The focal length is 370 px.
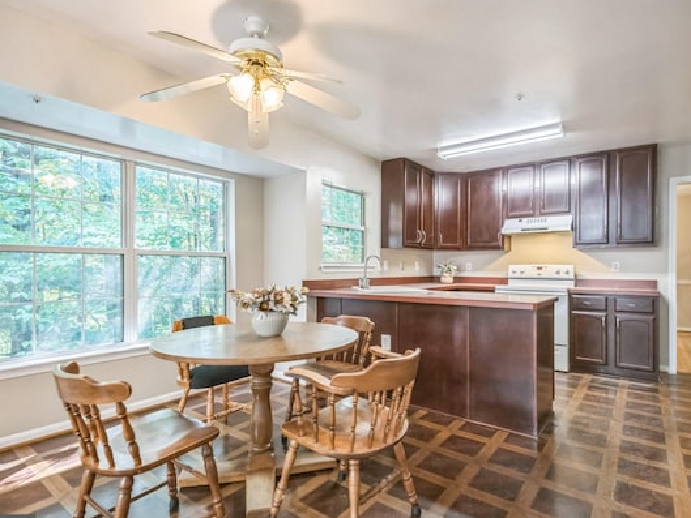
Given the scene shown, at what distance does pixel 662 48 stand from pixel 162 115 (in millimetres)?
3228

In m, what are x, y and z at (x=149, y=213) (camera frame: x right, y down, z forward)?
(-1.69, -0.39, 3.32)

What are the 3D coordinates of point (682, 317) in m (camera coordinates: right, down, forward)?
(5.74, 1.00, 6.07)

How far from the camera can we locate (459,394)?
2810mm

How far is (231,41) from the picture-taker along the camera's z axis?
2.30 meters

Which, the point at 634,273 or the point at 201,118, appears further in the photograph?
the point at 634,273

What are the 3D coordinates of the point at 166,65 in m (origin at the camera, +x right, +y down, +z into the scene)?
(-1.21, -1.31, 2.61)

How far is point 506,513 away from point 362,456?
0.85 m

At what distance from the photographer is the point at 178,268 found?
350 cm

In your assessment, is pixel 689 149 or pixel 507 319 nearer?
pixel 507 319

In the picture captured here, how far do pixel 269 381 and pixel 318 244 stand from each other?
2082 millimetres

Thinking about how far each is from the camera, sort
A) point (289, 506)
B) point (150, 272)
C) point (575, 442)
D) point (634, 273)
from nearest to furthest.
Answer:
point (289, 506)
point (575, 442)
point (150, 272)
point (634, 273)

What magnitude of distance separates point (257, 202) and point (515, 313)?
278 centimetres

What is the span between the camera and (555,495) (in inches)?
71.6

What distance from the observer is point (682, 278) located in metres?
6.05

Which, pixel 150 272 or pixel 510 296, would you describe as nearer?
pixel 510 296

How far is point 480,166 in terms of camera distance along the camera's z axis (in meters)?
4.94

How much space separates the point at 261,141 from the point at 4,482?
2306 mm

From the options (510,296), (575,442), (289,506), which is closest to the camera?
(289,506)

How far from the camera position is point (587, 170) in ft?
13.8

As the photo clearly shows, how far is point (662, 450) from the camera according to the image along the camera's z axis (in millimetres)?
2226

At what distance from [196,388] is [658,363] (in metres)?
4.47

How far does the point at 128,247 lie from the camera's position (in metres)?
3.15
